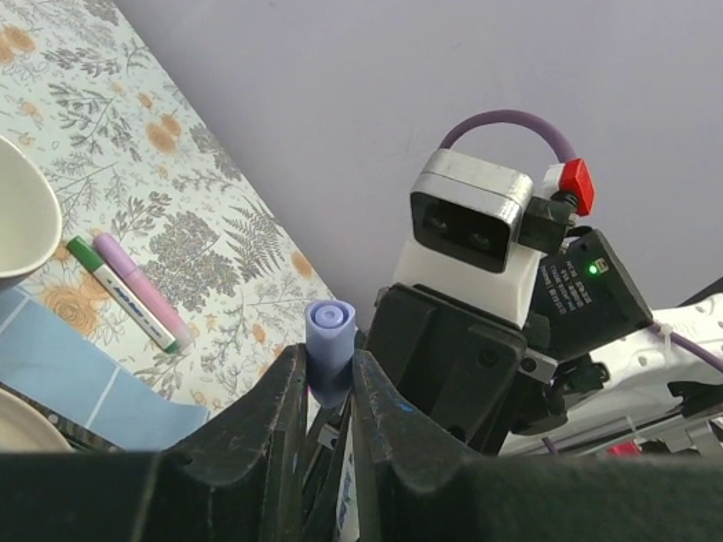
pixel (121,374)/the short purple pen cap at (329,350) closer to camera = short purple pen cap at (329,350)
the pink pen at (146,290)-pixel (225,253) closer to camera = pink pen at (146,290)
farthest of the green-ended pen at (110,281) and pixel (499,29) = pixel (499,29)
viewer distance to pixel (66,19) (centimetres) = 57.4
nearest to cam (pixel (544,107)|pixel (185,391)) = pixel (185,391)
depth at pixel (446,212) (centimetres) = 20.9
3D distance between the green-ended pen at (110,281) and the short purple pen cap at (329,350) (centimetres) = 35.7
